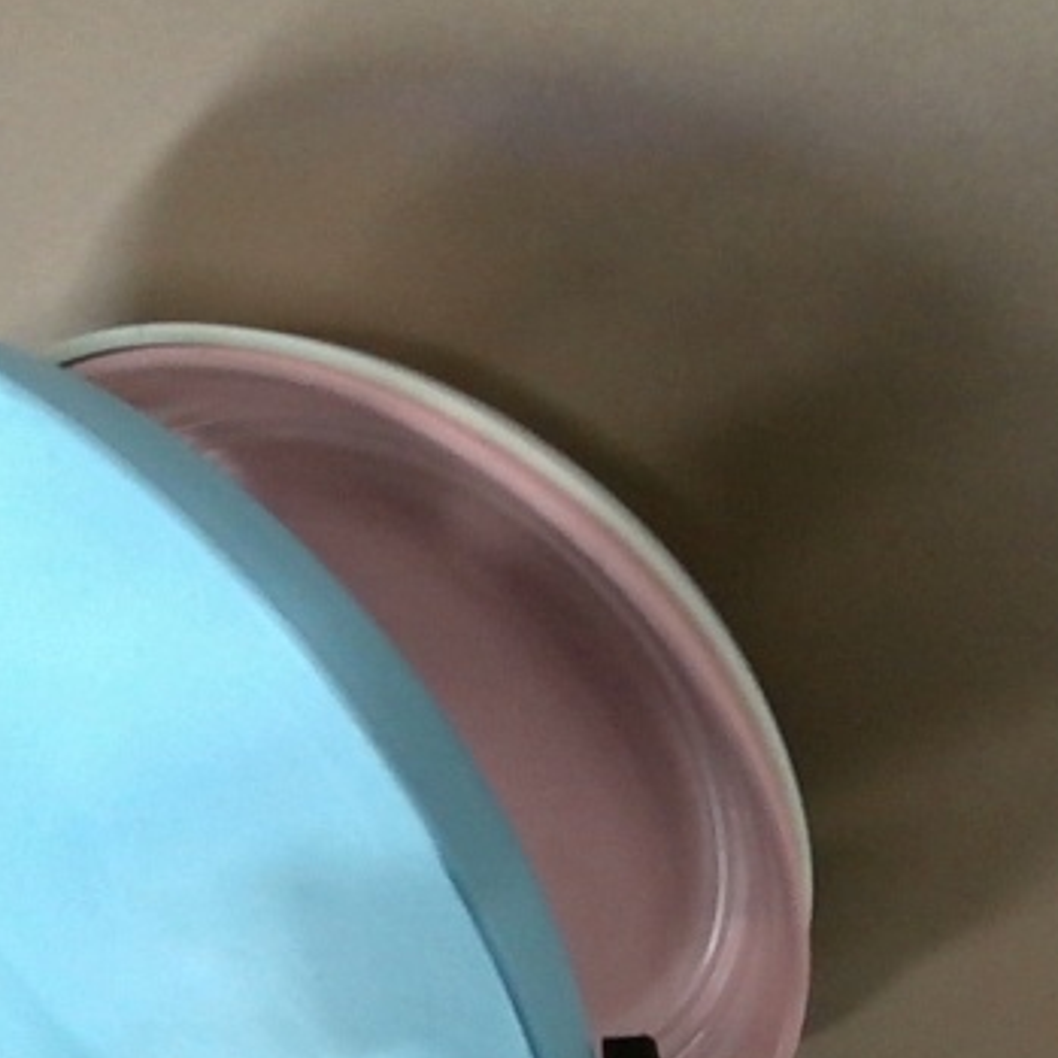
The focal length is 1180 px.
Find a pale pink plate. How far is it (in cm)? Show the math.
Location: (607, 723)
Edges: (269, 334), (805, 1011)
Apparent span = √((805 - 269)² + (1011 - 334)²) = 863 px
True span ≈ 15.4 cm
Depth = focal length · true span / apparent span = 1180 · 15.4 / 863 = 21.1 cm
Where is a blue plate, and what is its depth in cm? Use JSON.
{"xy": [62, 813], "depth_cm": 19.6}
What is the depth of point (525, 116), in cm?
18.2
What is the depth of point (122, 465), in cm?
12.0
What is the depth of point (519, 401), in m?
0.208
